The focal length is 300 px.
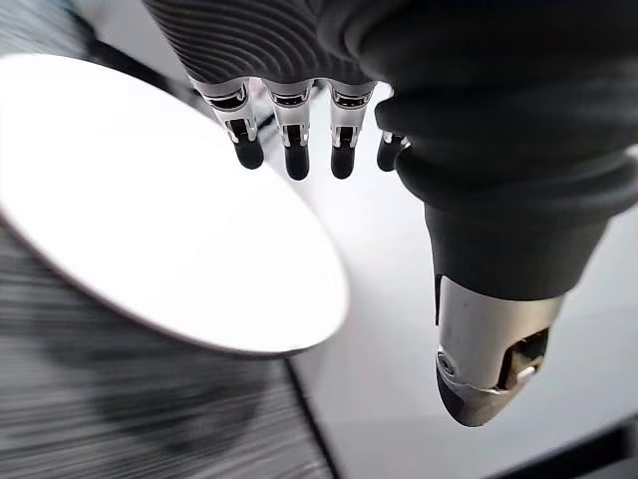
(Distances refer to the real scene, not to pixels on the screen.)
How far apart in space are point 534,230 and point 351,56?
5.4 centimetres

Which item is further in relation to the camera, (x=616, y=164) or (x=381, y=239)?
(x=381, y=239)

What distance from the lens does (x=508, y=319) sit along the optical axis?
82 millimetres

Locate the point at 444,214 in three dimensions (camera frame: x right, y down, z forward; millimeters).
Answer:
(28, -8, 73)

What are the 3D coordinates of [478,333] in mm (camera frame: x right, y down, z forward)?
(44, 25, 89)

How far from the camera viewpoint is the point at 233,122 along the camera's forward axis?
0.506ft

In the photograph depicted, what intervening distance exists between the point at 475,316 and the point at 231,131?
14.4cm

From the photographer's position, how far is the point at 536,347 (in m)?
0.090

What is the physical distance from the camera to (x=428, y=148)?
66 millimetres

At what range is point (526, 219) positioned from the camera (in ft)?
0.204

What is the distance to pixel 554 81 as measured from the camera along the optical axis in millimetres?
46

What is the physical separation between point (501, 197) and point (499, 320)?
3.8 cm

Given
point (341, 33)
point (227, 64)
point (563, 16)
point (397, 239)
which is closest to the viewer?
point (563, 16)

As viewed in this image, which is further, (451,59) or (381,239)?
(381,239)

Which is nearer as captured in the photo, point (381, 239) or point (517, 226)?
point (517, 226)

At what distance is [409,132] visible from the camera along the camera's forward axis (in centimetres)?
6.6

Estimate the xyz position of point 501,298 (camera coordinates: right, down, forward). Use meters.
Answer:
(0.045, 0.013, 0.079)

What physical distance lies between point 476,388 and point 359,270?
2.077ft

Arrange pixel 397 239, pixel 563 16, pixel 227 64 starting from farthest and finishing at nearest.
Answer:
1. pixel 397 239
2. pixel 227 64
3. pixel 563 16

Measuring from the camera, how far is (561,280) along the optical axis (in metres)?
0.073

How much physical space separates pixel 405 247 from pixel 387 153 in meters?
0.522

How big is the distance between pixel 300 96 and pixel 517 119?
11.8 centimetres

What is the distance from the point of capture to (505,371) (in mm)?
94
